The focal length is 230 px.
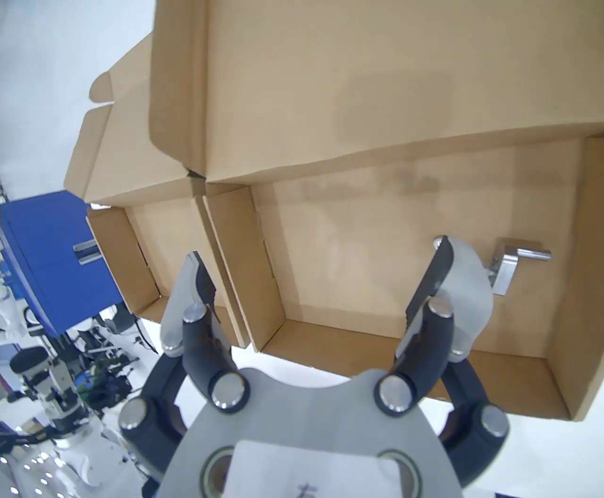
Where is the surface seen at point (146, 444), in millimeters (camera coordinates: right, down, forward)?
(-49, 61, 60)

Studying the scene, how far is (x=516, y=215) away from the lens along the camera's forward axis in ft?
0.590

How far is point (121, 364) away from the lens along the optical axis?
7.661 feet

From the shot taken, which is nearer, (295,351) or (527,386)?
(527,386)

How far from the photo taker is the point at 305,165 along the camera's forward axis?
0.183 meters

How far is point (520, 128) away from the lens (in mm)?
116

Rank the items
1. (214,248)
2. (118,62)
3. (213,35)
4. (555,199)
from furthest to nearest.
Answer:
(118,62)
(214,248)
(213,35)
(555,199)

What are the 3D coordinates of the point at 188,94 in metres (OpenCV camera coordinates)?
(-0.111, -0.131, 0.196)

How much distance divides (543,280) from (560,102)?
0.151 m

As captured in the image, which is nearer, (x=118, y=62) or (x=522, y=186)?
(x=522, y=186)

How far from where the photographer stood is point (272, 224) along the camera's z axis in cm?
28.1

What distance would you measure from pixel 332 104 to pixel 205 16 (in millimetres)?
160

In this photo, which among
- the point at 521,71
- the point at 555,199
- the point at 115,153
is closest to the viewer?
the point at 521,71

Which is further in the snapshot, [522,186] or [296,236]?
[296,236]

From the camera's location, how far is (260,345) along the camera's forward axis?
0.287m

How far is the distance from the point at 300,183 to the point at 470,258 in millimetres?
185

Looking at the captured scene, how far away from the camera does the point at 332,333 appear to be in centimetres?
29.1

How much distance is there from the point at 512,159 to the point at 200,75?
0.892 ft

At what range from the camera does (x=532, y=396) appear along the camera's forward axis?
18.0cm

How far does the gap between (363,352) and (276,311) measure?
0.124 meters

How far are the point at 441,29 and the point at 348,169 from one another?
117 millimetres

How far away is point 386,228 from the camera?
0.742 feet

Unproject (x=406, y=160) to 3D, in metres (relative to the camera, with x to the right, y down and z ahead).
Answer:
(0.084, -0.069, 0.199)
